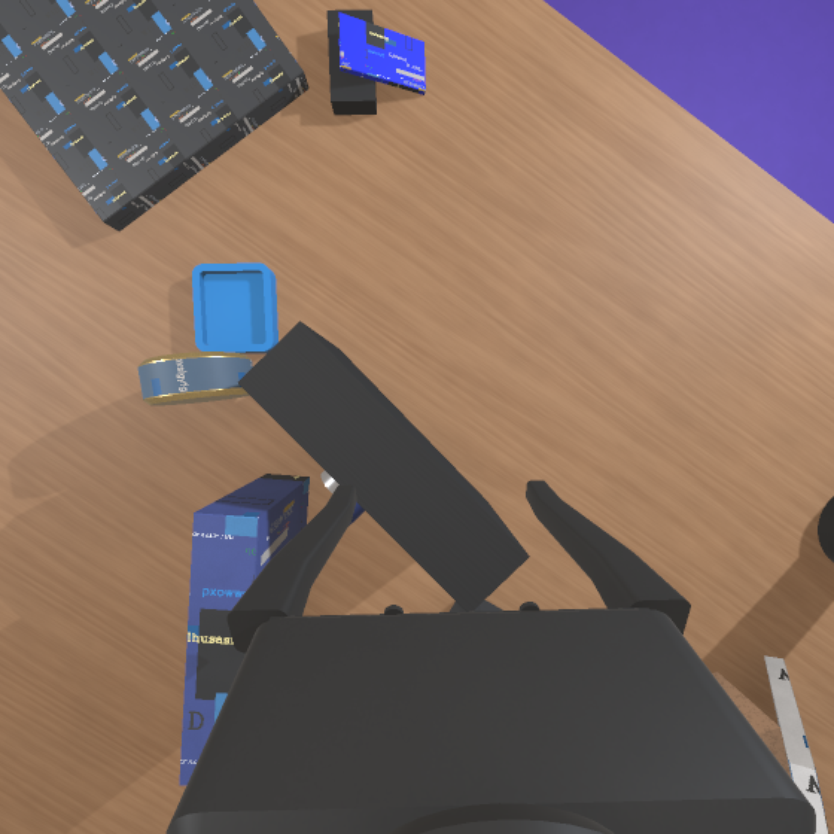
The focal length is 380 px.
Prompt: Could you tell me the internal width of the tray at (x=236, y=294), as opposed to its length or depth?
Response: About 6 cm.

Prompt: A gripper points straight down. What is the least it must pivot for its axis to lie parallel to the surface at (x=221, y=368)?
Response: About 41 degrees.

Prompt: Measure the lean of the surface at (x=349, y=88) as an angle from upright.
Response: About 90 degrees.

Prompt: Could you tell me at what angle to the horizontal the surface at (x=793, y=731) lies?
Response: About 90 degrees.

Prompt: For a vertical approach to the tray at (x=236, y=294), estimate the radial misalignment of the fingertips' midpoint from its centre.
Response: About 22 cm.

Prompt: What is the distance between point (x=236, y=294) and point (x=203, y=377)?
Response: About 11 cm.

